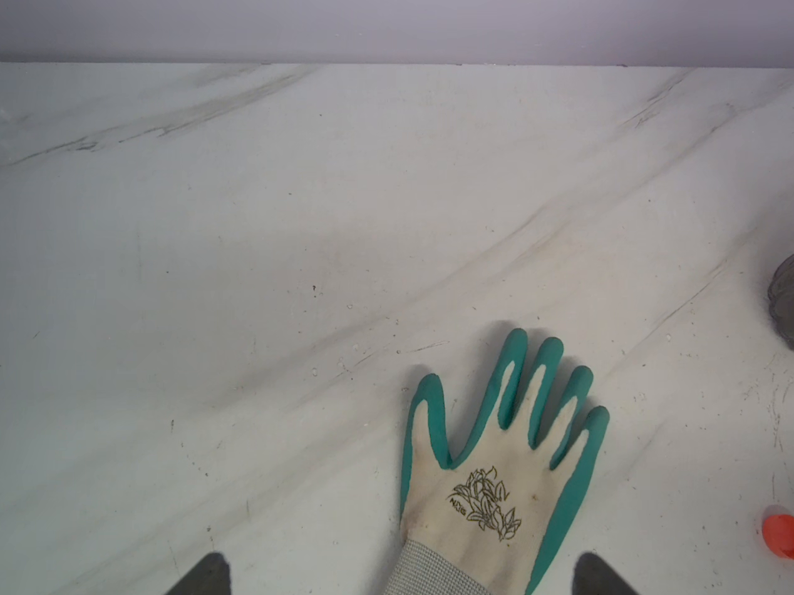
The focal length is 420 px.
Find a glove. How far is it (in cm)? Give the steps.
Location: (489, 507)
Opposite edges: (401, 500), (559, 548)
Apparent span = sqrt((559 - 401)**2 + (548 - 500)**2) = 165 px
Physical span ~ 10.2 cm
Depth = focal length * physical span / apparent span = 420 * 10.2 / 165 = 26.0 cm
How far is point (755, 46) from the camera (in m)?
0.44
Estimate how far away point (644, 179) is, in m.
0.38
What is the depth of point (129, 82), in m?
0.37
